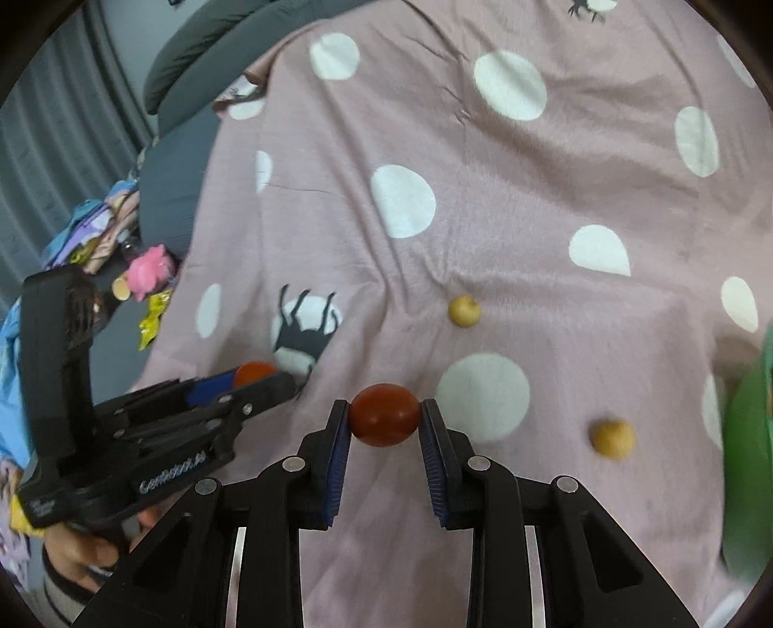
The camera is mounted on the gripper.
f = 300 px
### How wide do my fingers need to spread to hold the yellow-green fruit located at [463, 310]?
27 millimetres.

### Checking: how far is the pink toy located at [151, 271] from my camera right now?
477 millimetres.

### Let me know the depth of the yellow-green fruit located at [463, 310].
235 millimetres.

